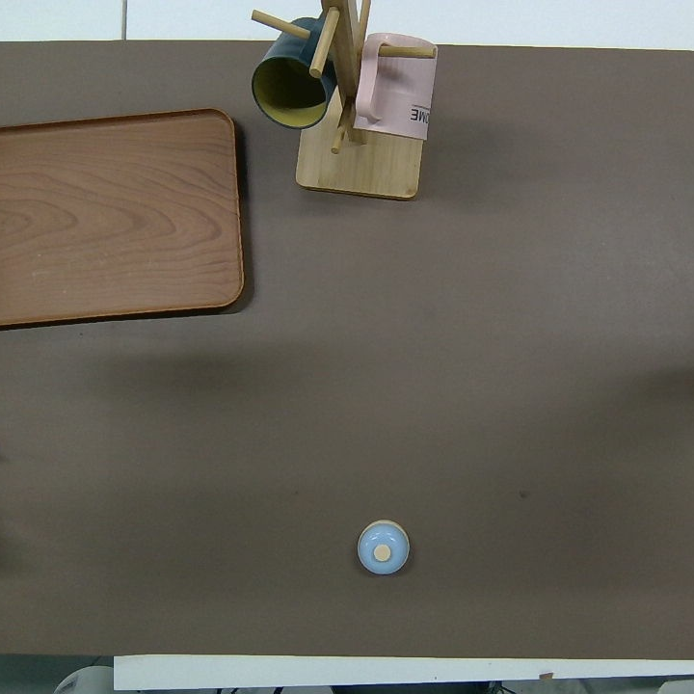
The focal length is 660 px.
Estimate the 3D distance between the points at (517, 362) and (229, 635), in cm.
49.5
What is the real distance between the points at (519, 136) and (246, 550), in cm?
64.4
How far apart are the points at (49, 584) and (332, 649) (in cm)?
35.7
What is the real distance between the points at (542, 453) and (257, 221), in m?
0.477
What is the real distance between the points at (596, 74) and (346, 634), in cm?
79.5
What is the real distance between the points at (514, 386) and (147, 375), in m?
0.470
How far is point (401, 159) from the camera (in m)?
0.865
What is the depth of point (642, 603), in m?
0.827
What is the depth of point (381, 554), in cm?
79.0
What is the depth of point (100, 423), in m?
0.838
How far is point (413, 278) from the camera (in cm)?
86.0
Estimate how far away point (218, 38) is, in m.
0.882
